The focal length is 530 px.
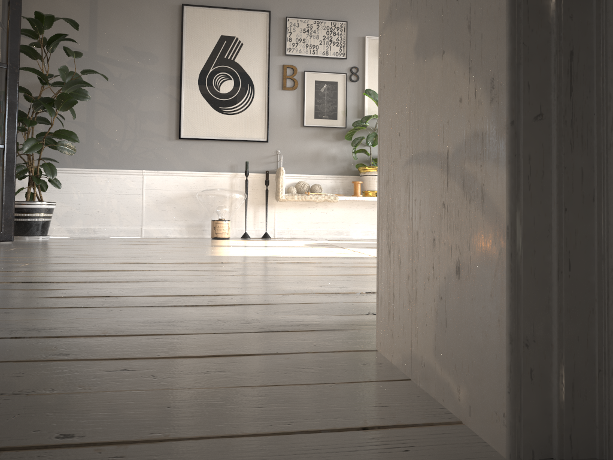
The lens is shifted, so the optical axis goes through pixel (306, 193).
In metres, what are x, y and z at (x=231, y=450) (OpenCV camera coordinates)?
(-0.07, 0.25, 0.52)

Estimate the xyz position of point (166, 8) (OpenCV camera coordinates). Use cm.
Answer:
(-127, -169, 482)

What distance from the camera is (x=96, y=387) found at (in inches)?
27.4

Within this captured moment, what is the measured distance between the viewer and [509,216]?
0.51 m

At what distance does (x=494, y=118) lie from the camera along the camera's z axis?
54cm

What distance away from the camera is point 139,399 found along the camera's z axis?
649 mm

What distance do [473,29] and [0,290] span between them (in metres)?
1.49

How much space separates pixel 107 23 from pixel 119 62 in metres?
0.36

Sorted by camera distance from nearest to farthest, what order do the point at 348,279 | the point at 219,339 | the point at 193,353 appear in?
the point at 193,353 < the point at 219,339 < the point at 348,279

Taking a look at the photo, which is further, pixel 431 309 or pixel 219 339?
pixel 219 339

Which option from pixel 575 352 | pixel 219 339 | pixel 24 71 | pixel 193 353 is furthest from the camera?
pixel 24 71

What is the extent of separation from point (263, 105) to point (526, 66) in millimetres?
4496

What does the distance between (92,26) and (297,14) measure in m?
1.85

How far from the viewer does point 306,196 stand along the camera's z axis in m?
4.65

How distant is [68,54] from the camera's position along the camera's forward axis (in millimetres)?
4314

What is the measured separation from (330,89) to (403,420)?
461 cm

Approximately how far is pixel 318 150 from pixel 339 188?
412 mm

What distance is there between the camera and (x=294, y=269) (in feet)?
7.17

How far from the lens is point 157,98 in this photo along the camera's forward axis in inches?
188

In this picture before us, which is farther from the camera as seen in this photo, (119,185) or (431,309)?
(119,185)

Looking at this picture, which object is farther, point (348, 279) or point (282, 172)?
point (282, 172)

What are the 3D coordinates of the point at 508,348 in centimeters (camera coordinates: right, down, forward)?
(19, 15, 51)

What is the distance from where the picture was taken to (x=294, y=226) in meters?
4.95
